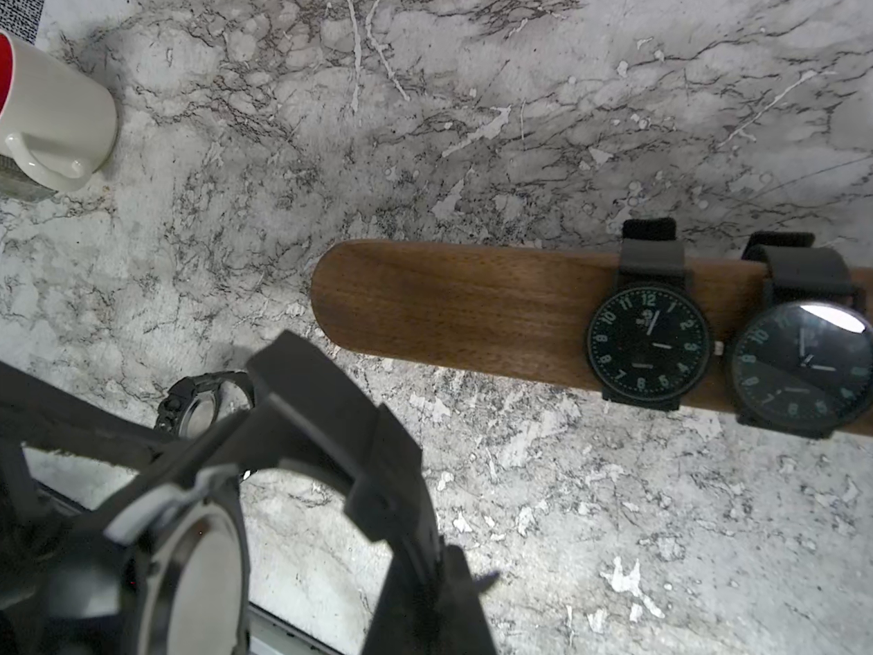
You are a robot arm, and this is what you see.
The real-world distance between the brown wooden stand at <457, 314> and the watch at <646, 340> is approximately seventy-two millimetres.
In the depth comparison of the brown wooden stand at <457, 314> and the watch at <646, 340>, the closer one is the watch.
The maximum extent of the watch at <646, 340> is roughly fifty-six millimetres.
